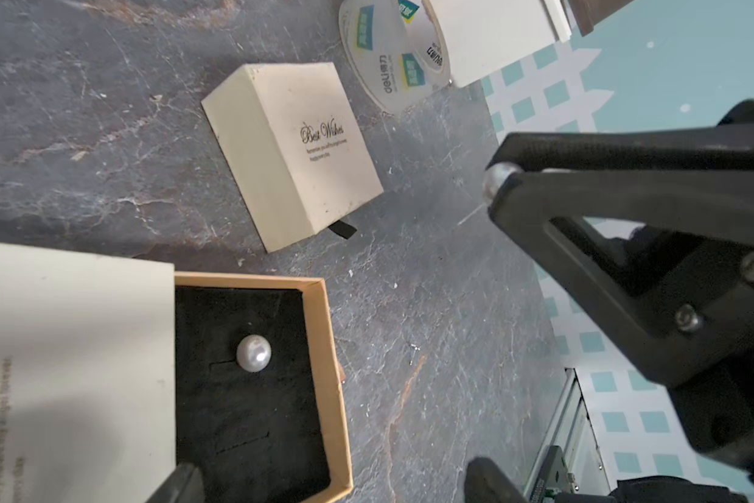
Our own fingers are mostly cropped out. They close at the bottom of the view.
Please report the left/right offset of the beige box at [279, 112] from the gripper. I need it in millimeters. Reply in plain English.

The lateral offset of the beige box at [279, 112] from the gripper fingertips is 24 mm to the left.

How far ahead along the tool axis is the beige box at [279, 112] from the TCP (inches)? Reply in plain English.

The forward offset of the beige box at [279, 112] from the gripper's fingertips along the gripper's axis is 5.5 in.

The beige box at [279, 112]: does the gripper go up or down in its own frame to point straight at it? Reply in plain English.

For pointing at the beige box at [279, 112], the required vertical shift in the tool frame is up.

